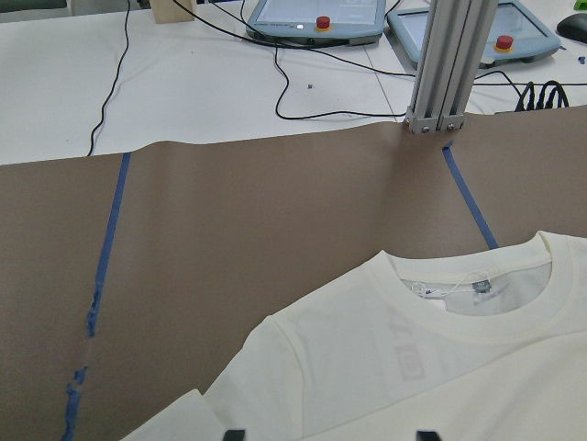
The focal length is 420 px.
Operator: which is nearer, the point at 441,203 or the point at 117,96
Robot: The closer one is the point at 441,203.
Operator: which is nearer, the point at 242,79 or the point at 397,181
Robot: The closer one is the point at 397,181.
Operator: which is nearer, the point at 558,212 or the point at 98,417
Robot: The closer one is the point at 98,417.
